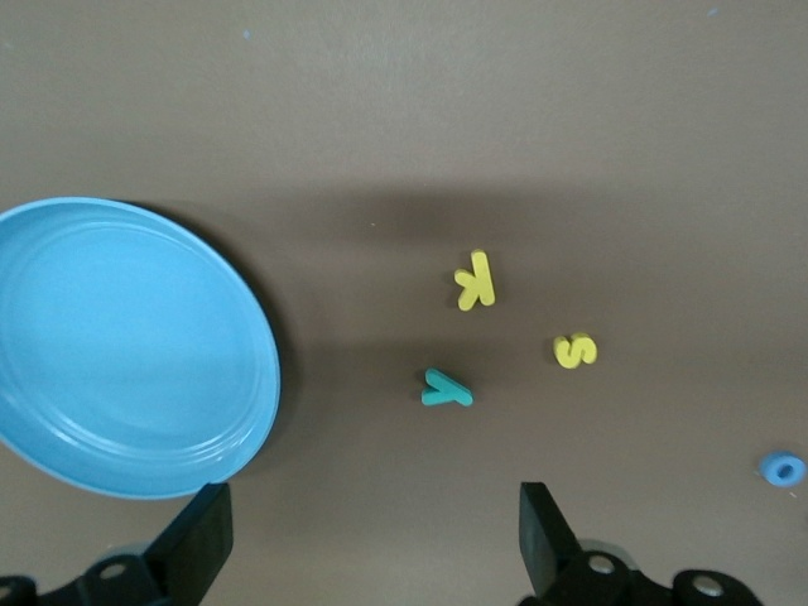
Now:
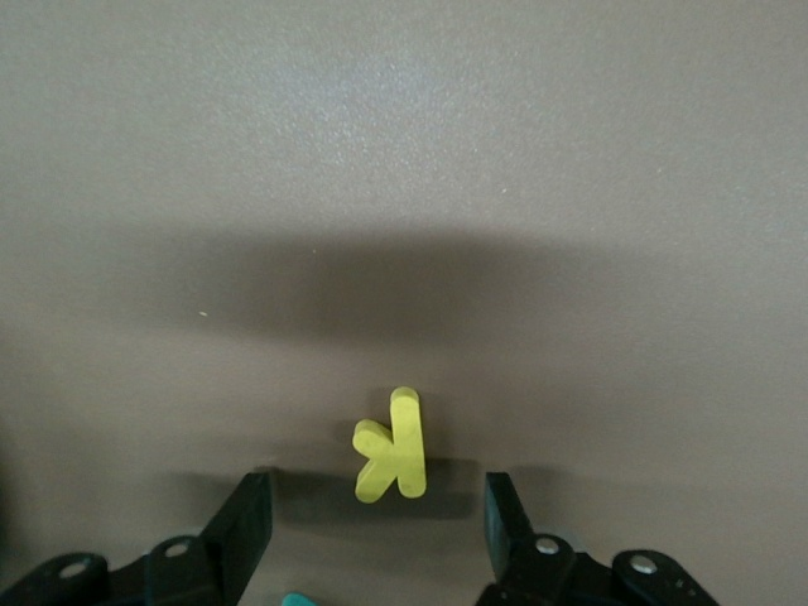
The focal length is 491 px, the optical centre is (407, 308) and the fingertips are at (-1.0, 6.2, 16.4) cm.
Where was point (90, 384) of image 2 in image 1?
[319, 267]
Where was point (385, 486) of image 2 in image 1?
[473, 300]
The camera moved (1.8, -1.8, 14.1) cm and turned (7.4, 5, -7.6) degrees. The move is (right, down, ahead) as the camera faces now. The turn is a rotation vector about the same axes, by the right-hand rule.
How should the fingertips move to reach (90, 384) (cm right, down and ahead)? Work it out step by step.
In image 1: (319, 267)
Lens distortion: small
Corrected for the turn = (319, 267) rotated by (-7.4, -5, 7.6) degrees = (277, 316)
Parallax in x = 277 − 90 = 187 px
Pixels from centre = 277 − 407 = -130 px
Depth = (focal length × move right − pixels from centre × move ahead) ÷ parallax = (491 × 1.8 − (-130) × 14.1) ÷ 187 = (883.8 − (-1833)) ÷ 187 = 2716.8 ÷ 187 = 14.5 cm
Right of the camera = (x − centre x) × depth ÷ focal length = (90 − 407) × 14.5 ÷ 491 = -9.4 cm
Down from the camera = (y − centre y) × depth ÷ focal length = (384 − 308) × 14.5 ÷ 491 = 2.2 cm
From the fingertips = (right, down, depth) − fingertips = (-9.4, 2.2, 14.5) − (-1.0, 6.2, 16.4) = (-8.4, -4.0, -1.9) cm
Is that point where the fingertips would close? no
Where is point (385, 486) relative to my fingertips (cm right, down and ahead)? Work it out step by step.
In image 1: (473, 300)
Lens distortion: small
Corrected for the turn = (473, 300) rotated by (-7.4, -5, 7.6) degrees = (426, 369)
Parallax in y = 369 − 486 = -117 px
Pixels from centre = 369 − 308 = 61 px
Depth = (focal length × move down − pixels from centre × move ahead) ÷ parallax = (491 × (-1.8) − 61 × 14.1) ÷ (-117) = (-883.8 − 860.1) ÷ (-117) = -1743.9 ÷ (-117) = 14.9 cm
Right of the camera = (x − centre x) × depth ÷ focal length = (385 − 407) × 14.9 ÷ 491 = -0.7 cm
Down from the camera = (y − centre y) × depth ÷ focal length = (486 − 308) × 14.9 ÷ 491 = 5.4 cm
From the fingertips = (right, down, depth) − fingertips = (-0.7, 5.4, 14.9) − (-1.0, 6.2, 16.4) = (0.3, -0.8, -1.5) cm
Is that point where the fingertips would close? yes
